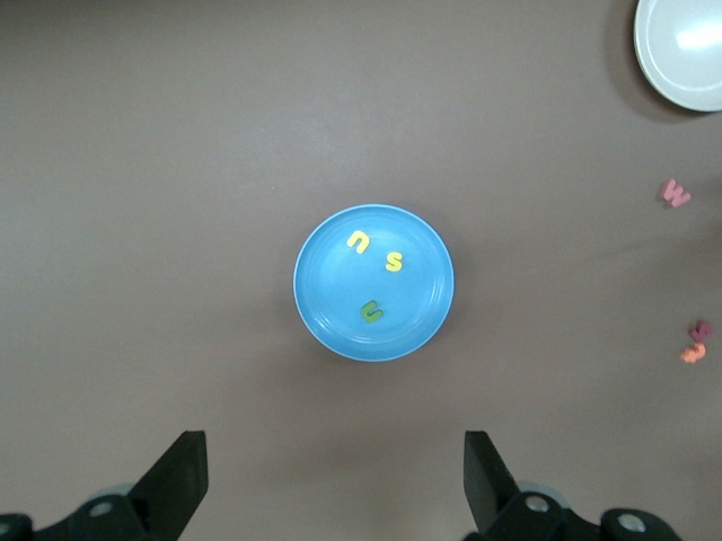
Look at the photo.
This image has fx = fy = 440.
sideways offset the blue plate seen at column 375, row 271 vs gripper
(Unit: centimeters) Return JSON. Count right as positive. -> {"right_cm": 2.3}
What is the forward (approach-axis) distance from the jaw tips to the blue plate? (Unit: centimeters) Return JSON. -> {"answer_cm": 39.5}
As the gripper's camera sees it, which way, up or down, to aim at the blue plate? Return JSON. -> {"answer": "up"}
